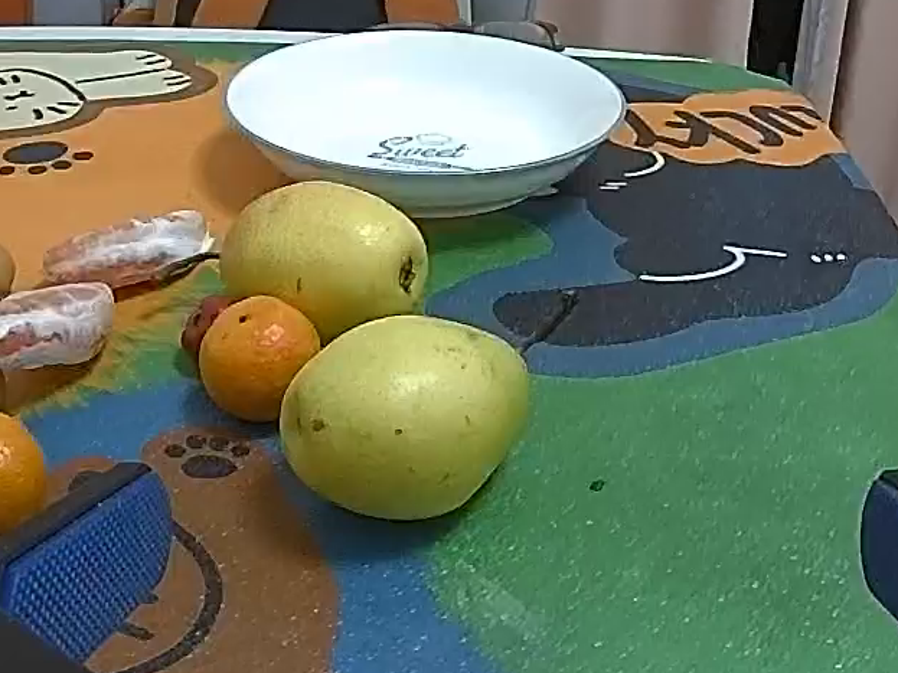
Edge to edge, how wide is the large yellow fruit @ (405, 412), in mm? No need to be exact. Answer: ~67 millimetres
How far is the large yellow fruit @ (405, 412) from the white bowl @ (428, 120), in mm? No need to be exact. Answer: ~314 millimetres
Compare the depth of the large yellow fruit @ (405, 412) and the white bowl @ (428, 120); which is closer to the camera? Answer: The large yellow fruit
